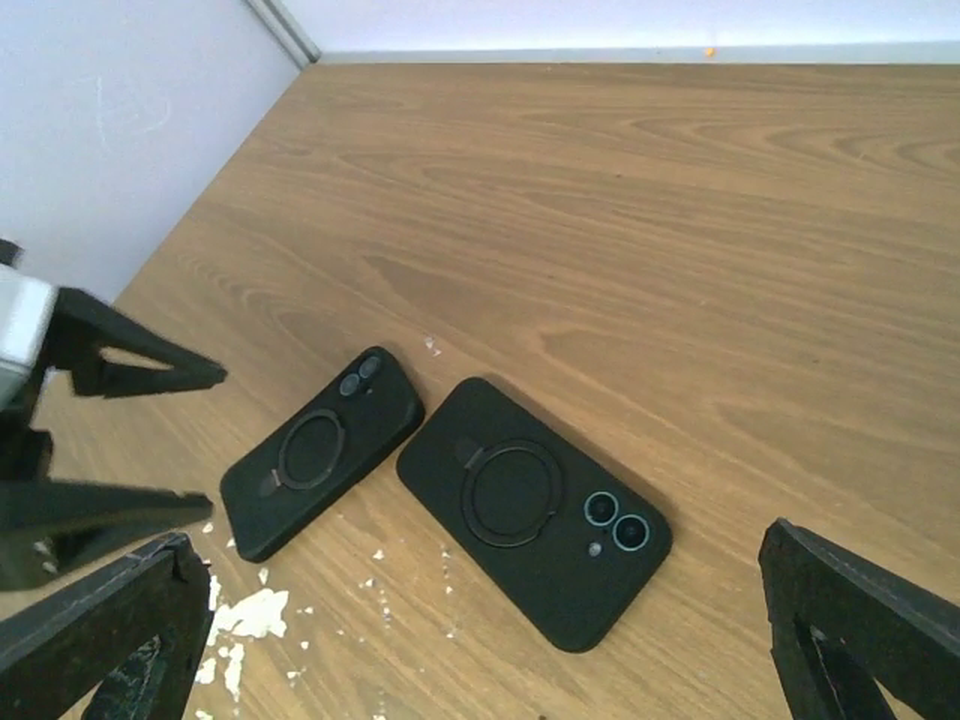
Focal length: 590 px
### Ignore everything else; how wide is the matte black phone case located at (572, 593), in mm? Format: JSON
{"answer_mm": 74}

### In this picture, how far from the camera is the matte black phone case located at (572, 593), in mm? Format: JSON
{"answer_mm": 260}

